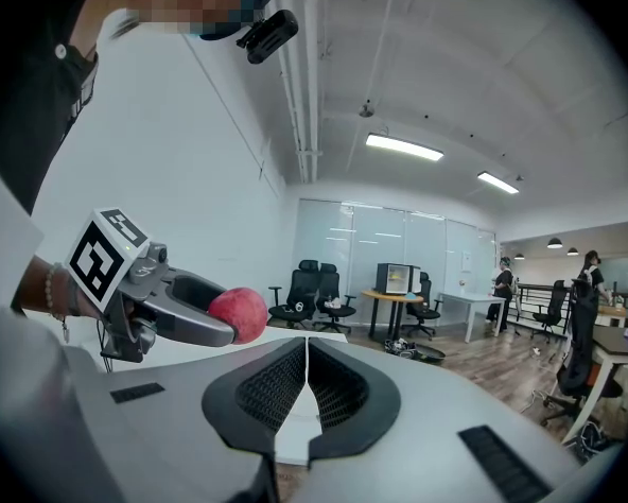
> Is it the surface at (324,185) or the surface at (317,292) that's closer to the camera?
The surface at (317,292) is the nearer one.
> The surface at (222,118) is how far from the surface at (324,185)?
It comes to 2.28 m.
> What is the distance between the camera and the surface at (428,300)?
The camera is 2.56 m from the surface at (428,300).
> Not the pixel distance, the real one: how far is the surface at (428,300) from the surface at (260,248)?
Just about 3.03 m.
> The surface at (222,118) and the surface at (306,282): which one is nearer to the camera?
It's the surface at (222,118).
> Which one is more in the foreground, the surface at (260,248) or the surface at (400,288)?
Pretty sure it's the surface at (260,248).
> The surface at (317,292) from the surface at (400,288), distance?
Around 1.30 m, point to point.
